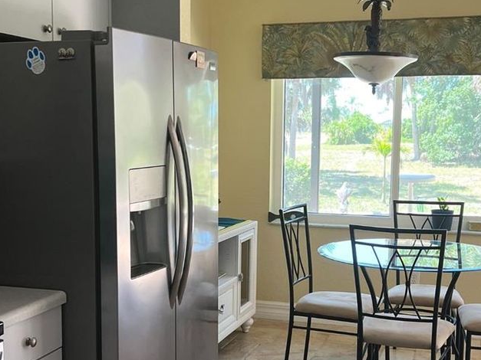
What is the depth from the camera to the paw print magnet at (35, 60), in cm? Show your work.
Opposite edges: (35, 46), (35, 74)
True size across the view: about 9.3 cm
Size in pixels = 74 - 46 = 28 px
Focal length: about 760 px
Depth = focal length * true size / size in pixels = 760 * 9.3 / 28 = 252.4 cm
